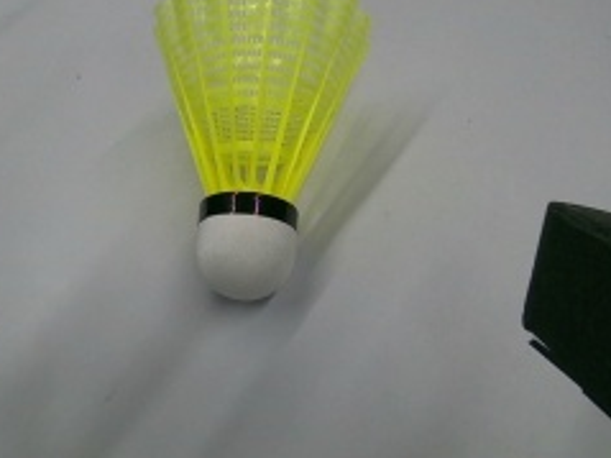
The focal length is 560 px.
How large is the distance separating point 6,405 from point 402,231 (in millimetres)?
118

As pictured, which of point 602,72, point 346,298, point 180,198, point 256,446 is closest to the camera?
point 256,446

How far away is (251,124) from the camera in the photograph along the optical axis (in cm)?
14.1

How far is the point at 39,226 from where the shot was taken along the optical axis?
167mm

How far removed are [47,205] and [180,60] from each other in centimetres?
6.9

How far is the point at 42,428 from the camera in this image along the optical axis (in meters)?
0.131

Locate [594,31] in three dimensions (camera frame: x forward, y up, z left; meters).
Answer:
(0.210, 0.069, -0.100)

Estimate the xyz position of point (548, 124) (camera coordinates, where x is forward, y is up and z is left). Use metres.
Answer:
(0.186, 0.033, -0.074)

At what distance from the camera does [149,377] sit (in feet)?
0.457

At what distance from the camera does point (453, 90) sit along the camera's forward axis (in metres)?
0.196

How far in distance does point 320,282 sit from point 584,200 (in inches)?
3.07

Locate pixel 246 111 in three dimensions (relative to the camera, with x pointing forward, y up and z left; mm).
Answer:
(141, 30, 15)

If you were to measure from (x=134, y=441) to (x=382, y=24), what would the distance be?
17.2 centimetres

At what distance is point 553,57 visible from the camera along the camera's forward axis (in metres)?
0.204

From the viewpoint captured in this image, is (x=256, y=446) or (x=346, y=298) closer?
(x=256, y=446)

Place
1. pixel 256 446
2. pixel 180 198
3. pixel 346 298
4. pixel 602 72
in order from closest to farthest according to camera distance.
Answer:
pixel 256 446
pixel 346 298
pixel 180 198
pixel 602 72

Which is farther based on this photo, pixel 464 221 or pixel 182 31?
pixel 464 221

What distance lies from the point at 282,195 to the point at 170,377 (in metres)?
0.055

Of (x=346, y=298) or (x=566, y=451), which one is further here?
(x=346, y=298)

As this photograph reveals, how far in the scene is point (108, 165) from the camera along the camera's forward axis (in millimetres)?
182

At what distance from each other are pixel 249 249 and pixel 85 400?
5.7 cm

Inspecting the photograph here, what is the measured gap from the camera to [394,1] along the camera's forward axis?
0.227 metres

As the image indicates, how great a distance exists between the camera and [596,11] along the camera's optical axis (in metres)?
0.217
